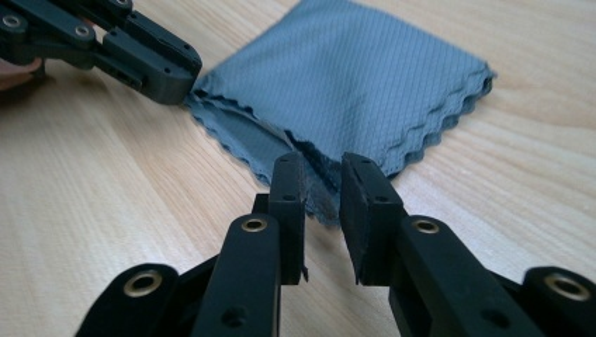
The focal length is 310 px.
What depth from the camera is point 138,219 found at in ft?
0.459

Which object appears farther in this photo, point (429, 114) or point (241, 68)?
point (241, 68)

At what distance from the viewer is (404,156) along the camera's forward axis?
0.139 m

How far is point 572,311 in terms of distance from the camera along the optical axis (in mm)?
49

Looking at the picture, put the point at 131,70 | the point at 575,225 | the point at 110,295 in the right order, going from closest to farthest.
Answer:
the point at 110,295 < the point at 575,225 < the point at 131,70

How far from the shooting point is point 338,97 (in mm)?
157

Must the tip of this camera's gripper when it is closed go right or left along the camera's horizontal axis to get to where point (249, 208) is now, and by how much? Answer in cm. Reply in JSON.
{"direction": "left", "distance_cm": 3.0}

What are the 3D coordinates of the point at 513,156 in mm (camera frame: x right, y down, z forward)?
(96, -5, 134)

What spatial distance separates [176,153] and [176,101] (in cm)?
2.8

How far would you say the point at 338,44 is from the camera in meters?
0.171

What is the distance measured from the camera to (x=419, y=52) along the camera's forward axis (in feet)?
0.542

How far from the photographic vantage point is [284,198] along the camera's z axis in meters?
0.074

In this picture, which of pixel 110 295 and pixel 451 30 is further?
pixel 451 30

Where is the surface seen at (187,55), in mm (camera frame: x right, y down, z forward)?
(-56, -58, 156)

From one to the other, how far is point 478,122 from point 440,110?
18mm

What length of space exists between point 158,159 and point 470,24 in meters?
0.201

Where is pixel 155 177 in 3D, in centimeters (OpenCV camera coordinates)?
(-7.1, 0.5, 15.3)

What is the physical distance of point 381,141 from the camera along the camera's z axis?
0.472ft

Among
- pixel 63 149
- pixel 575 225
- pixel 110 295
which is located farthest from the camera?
pixel 63 149

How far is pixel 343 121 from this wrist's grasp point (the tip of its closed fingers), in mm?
47

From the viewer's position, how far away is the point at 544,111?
14.5 centimetres

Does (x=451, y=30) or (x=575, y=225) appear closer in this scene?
(x=575, y=225)

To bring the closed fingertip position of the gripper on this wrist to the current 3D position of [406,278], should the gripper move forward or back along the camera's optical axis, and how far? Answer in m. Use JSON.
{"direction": "back", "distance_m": 0.045}

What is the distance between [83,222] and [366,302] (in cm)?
13.2

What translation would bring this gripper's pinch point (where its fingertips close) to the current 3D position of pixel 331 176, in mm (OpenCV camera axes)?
(5, -3, 14)

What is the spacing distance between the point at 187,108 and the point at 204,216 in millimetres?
73

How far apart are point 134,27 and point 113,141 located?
2.46 inches
